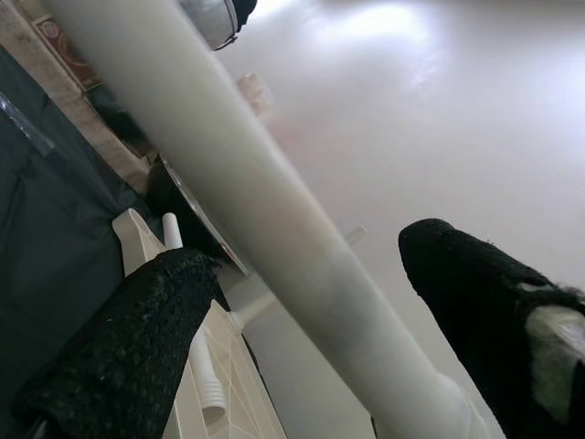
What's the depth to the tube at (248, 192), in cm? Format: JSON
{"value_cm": 8.1}
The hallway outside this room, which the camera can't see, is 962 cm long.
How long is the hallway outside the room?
962 cm
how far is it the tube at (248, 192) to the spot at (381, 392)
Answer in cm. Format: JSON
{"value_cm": 6.1}
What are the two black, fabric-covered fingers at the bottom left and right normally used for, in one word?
Gripping
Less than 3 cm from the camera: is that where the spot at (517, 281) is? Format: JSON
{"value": false}
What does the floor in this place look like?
It is a smooth, pale grey floor with a shiny patch of reflected light.
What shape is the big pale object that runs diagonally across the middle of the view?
A long cylinder
